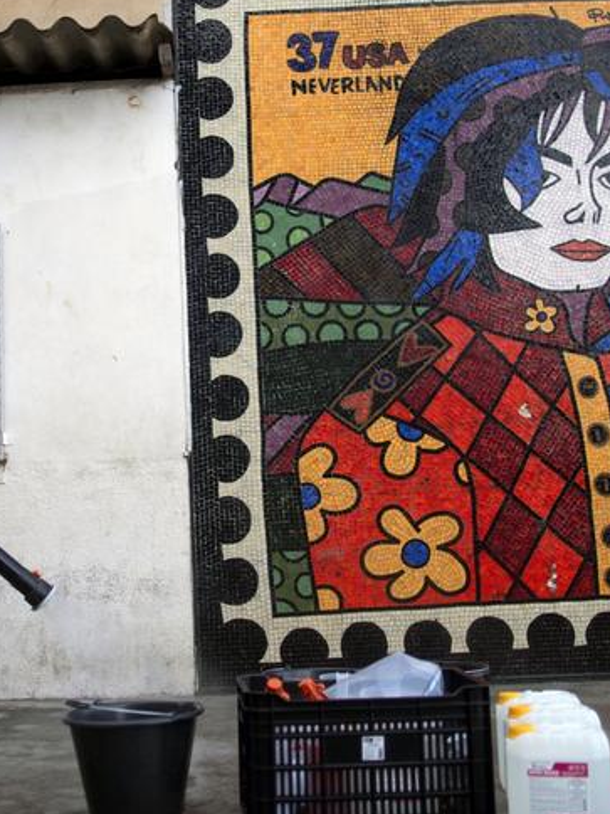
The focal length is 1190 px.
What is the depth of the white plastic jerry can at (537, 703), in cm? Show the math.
Edges: (577, 695), (498, 784)
True size ≈ 34.1 cm
Size in the image = √((577 − 498)² + (784 − 695)²) = 119 px
Depth = focal length × true size ÷ size in the image = 1190 × 34.1 ÷ 119 = 341.0 cm
